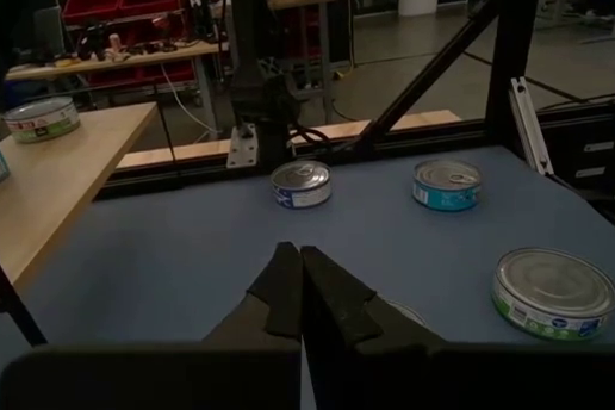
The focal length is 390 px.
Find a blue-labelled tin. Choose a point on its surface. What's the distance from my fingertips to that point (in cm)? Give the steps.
Where the fingertips would meet: at (306, 266), depth: about 11.0 cm
Blue-labelled tin: at (447, 179), depth: about 49.2 cm
Forward = object depth - fingertip depth = 49.2 - 11.0 = 38.2 cm
Right of the fingertips: about 21.6 cm
Down from the fingertips: about -4.4 cm
Total distance = sqrt(forward^2 + right^2 + down^2) = sqrt(38.2^2 + 21.6^2 + (-4.4)^2) = 44.1 cm
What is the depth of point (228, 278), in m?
0.44
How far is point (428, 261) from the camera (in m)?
0.41
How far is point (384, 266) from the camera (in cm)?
41.7
